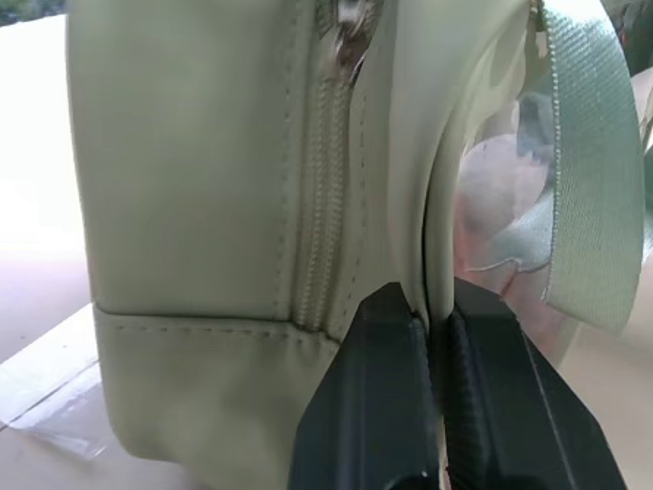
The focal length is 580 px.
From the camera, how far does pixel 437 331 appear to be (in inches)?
3.25

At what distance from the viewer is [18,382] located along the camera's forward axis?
8.25 inches

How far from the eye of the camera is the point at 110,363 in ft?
0.440

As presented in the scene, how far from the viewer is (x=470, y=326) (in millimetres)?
74

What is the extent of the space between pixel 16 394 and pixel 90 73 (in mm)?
144

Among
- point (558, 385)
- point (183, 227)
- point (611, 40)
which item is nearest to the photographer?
point (558, 385)

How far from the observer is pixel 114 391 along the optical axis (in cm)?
13.7

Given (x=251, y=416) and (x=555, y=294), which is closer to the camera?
(x=555, y=294)

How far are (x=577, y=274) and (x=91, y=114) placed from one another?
9.3cm

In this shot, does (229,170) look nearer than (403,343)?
No

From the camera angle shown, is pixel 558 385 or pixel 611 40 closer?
pixel 558 385

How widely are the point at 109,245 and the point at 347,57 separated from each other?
63 mm

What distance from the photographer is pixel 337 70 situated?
99mm

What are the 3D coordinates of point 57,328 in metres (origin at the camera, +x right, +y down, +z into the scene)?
(-0.106, 0.033, 0.232)

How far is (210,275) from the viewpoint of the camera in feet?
0.398

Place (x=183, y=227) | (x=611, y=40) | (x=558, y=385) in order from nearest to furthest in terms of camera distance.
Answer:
(x=558, y=385) → (x=611, y=40) → (x=183, y=227)

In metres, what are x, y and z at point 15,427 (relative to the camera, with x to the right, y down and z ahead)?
(-0.103, 0.061, 0.194)

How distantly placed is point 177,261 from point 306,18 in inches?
2.16

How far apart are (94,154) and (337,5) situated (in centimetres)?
5.4

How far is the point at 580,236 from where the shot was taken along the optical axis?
0.313ft

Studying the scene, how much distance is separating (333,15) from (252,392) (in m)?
0.081

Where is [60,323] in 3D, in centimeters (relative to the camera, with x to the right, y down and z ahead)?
(-10.6, 3.2, 23.5)

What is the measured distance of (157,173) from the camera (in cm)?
11.3
